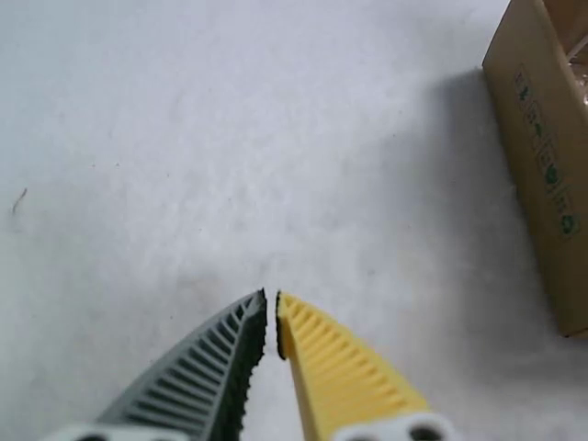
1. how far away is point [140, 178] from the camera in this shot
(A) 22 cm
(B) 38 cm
A
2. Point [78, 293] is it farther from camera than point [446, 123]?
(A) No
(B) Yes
A
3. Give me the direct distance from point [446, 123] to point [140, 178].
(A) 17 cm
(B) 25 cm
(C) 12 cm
A
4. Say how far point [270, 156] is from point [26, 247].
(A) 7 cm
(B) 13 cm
B
